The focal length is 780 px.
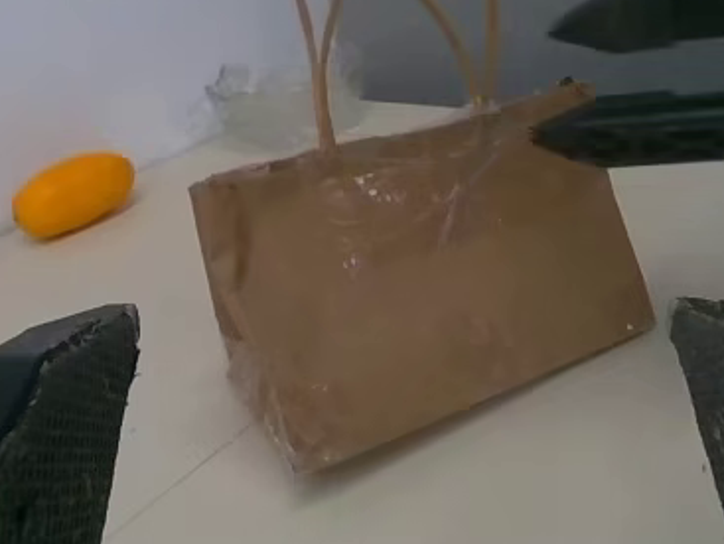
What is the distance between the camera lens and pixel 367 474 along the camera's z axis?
348 mm

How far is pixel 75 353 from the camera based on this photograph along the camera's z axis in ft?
0.267

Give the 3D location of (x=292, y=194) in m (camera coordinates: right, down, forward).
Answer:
(-0.029, -0.033, 0.331)

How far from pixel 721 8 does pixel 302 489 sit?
0.257m

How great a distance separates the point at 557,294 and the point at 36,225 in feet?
1.576

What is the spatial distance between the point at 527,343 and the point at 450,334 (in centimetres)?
4.0

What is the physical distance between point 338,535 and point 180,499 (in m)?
0.079

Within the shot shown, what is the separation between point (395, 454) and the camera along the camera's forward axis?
357mm

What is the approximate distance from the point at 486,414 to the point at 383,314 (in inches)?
3.02

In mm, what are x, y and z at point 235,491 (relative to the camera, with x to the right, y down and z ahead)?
(-56, 98, 351)

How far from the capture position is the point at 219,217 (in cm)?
32.3

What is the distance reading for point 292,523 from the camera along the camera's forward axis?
330 millimetres

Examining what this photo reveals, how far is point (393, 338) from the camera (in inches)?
13.49

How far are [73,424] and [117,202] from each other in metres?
0.663

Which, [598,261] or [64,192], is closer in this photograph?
[598,261]

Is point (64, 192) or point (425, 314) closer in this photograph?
point (425, 314)

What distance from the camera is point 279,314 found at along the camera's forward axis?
328 mm

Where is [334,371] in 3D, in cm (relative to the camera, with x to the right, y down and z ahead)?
(-1.2, 4.2, 33.2)

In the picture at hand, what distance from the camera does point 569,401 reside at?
0.375 metres

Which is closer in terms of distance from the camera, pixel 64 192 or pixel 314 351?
pixel 314 351

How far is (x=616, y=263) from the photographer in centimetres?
38.7
